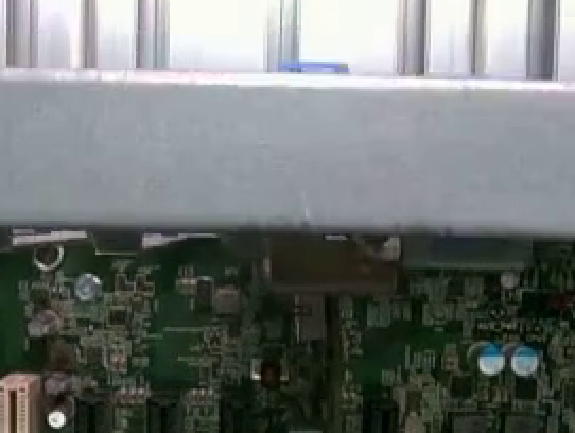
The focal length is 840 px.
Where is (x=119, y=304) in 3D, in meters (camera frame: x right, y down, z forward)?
(-0.048, 0.025, 0.236)

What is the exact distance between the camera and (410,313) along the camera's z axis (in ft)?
0.783

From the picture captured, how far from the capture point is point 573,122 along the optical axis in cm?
9.0

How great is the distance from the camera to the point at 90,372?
0.235 meters

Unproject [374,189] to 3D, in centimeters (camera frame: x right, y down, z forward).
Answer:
(0.9, -0.3, 8.8)

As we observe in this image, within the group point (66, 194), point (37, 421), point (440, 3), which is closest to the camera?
point (66, 194)

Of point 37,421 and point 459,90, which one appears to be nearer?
point 459,90

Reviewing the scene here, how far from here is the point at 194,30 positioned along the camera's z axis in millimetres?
255

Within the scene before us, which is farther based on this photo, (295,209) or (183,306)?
(183,306)

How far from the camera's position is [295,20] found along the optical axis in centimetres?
25.8

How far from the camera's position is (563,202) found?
0.293ft

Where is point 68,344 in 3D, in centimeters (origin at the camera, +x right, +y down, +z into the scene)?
(-6.2, 3.7, 23.5)

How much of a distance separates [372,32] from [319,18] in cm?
1.7

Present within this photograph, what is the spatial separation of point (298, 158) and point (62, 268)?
16.2 cm

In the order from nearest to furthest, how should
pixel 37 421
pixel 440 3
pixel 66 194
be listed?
pixel 66 194
pixel 37 421
pixel 440 3

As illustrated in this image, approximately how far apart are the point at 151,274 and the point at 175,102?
0.154 m

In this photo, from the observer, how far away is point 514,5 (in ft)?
0.852

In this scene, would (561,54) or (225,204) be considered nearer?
(225,204)

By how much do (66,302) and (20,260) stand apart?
0.018 m

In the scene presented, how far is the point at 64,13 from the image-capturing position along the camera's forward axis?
253 millimetres

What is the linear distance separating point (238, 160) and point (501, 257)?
0.058 m

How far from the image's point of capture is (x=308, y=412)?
0.236 metres

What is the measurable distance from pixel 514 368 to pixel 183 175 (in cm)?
16.8
